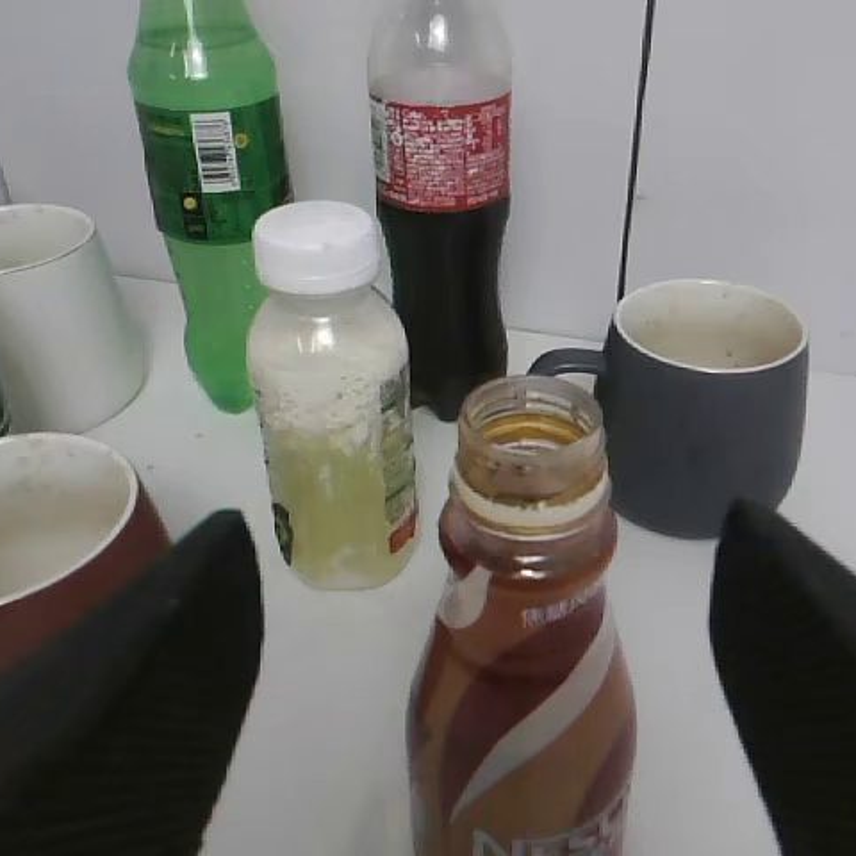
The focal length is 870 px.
Relative to the gripper, how far over to the left or right is the coffee bottle @ x=525, y=660 in mm? Tell me briefly.
Answer:
Estimate: 7 mm to the right.
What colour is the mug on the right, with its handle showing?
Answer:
The mug is dark grey on the outside.
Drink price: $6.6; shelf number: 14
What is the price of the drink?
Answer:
$6.6
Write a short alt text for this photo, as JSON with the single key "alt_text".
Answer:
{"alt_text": "Several drink bottles and mugs on a white surface, seen between two black gripper fingers"}
Using the camera on my hand, how far up or down is the coffee bottle @ x=525, y=660 from where I point in mm? Answer in a sentence.
Answer:
Moving 47 mm down aligns it.
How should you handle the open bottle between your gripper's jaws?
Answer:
Keep it upright, grip gently
